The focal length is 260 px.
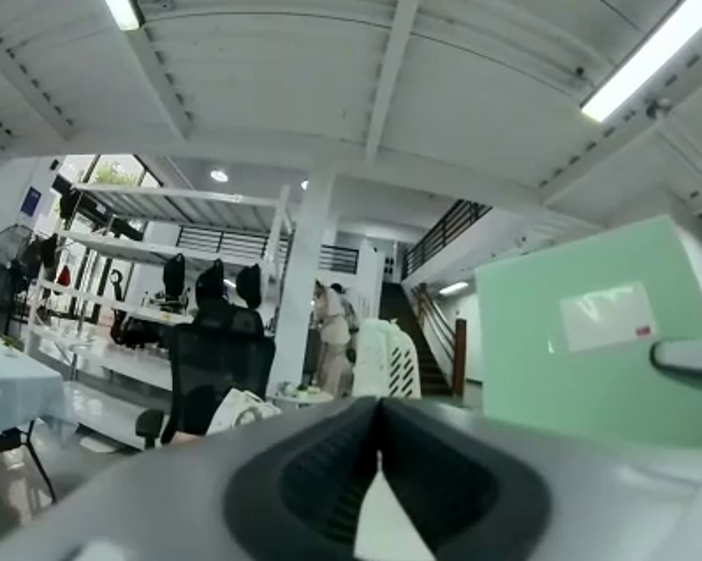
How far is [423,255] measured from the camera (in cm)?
587.9

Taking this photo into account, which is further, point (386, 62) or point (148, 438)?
point (386, 62)

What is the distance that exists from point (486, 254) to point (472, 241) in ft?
1.431

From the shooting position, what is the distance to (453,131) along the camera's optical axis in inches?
78.85

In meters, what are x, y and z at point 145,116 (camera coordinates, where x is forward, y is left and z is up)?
(2.126, 2.179, 1.658)

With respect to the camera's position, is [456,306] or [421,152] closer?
[421,152]

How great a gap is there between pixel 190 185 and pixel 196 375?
6.533 meters

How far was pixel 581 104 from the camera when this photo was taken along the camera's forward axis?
107.3cm

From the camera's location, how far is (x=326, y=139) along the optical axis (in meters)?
2.333

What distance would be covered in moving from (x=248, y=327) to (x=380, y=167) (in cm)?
182.5

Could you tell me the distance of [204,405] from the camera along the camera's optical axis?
1.106 metres

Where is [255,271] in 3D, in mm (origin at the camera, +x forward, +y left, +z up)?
(1534, 561, 49)

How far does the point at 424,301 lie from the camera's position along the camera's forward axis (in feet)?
16.914

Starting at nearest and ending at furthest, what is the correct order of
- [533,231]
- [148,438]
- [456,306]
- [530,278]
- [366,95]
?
[530,278] → [148,438] → [366,95] → [533,231] → [456,306]

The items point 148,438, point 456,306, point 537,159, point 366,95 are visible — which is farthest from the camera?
point 456,306

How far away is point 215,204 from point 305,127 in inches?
44.03

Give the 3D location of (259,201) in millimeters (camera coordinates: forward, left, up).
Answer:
(1686, 613, 521)

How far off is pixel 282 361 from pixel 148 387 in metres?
1.482

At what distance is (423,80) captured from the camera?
5.190 ft

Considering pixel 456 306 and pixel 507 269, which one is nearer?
pixel 507 269

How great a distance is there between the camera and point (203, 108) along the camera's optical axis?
6.731 ft

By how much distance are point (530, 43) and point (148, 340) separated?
466.3cm

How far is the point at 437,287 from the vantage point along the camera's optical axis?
17.383 ft
